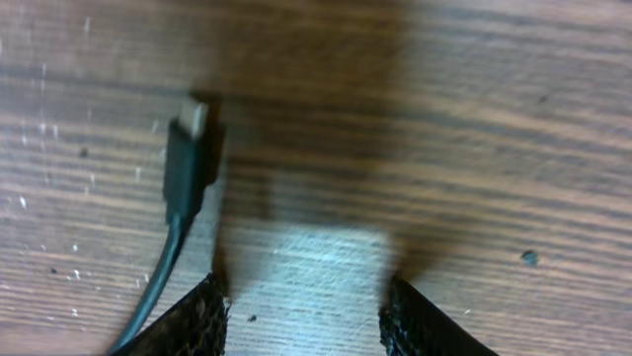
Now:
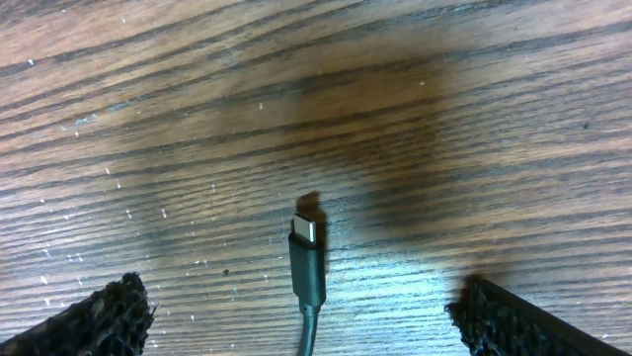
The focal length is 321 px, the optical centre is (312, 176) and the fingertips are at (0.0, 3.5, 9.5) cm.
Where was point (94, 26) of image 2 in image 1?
out of view
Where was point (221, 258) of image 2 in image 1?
[80, 131]
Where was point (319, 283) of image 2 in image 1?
[192, 187]
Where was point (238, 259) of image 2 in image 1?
[105, 139]
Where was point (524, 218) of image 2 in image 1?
[448, 181]
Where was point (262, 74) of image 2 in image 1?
out of view
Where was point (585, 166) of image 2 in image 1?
[523, 143]
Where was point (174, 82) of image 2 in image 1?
out of view
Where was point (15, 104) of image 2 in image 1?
out of view
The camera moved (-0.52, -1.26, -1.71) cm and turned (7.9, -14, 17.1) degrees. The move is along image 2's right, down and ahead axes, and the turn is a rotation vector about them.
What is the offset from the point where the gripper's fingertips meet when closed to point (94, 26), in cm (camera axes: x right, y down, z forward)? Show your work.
Same point in image 1: out of view, so can't triangulate
Estimated depth ~ 8.4 cm
Right of the camera = (x - centre x) * depth / focal length = (94 - 312) * 8.4 / 321 = -5.7 cm
Down from the camera = (y - centre y) * depth / focal length = (26 - 176) * 8.4 / 321 = -3.9 cm
From the fingertips = (right, down, depth) - fingertips = (-5.7, -3.9, 8.4) - (0.0, 3.5, 9.5) = (-5.7, -7.4, -1.1) cm
Between the fingers? no
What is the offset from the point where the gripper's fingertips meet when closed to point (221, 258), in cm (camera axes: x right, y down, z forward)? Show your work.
Same point in image 1: (80, 131)
Lens distortion: small
With the camera's turn undone = (80, 131) rotated by (-7.9, 14, -17.1) degrees = (185, 229)
Shift in x = 185 - 221 = -36 px
Pixels from centre = 185 - 312 = -127 px
Depth = (focal length * move right - pixels from centre * move ahead) / shift = (321 * (-0.52) - (-127) * (-1.71)) / (-36) = (-166.92 - 217.17) / (-36) = -384.09 / (-36) = 10.7 cm
Right of the camera = (x - centre x) * depth / focal length = (221 - 312) * 10.7 / 321 = -3.0 cm
Down from the camera = (y - centre y) * depth / focal length = (258 - 176) * 10.7 / 321 = 2.7 cm
From the fingertips = (right, down, depth) - fingertips = (-3.0, 2.7, 10.7) - (0.0, 3.5, 9.5) = (-3.0, -0.8, 1.2) cm
Between the fingers? maybe
